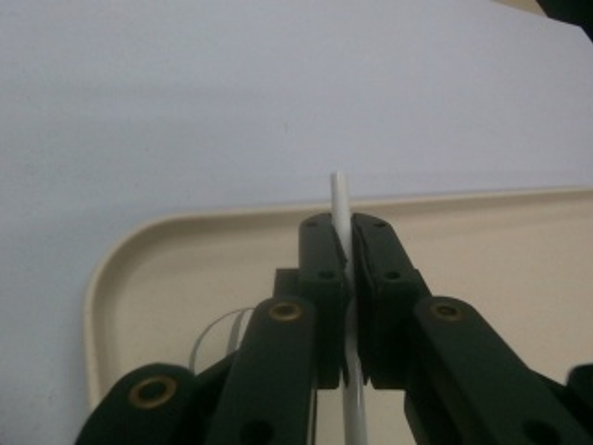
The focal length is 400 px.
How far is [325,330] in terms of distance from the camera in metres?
0.075

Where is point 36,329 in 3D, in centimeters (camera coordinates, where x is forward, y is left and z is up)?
(12.6, 8.1, -3.3)

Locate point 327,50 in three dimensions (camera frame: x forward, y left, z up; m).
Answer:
(0.259, -0.020, 0.111)

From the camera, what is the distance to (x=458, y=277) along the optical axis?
0.680ft

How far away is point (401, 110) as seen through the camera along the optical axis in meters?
0.261

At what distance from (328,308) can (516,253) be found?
203mm

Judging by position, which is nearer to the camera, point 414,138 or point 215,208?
point 215,208

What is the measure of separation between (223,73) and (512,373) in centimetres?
19.9

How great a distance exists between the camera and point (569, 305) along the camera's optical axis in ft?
0.769

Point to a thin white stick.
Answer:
(338, 195)

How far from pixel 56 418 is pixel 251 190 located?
0.109 meters

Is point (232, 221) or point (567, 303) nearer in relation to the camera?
point (232, 221)

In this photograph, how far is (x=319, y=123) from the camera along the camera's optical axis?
0.733ft

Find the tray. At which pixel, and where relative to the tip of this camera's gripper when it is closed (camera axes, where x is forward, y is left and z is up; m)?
(512, 251), offset (0.122, -0.117, -0.010)

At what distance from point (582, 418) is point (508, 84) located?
36.3cm

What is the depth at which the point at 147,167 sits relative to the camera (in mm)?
168

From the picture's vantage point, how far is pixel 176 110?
0.188 meters

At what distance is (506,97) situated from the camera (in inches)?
13.13

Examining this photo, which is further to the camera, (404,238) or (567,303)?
(567,303)
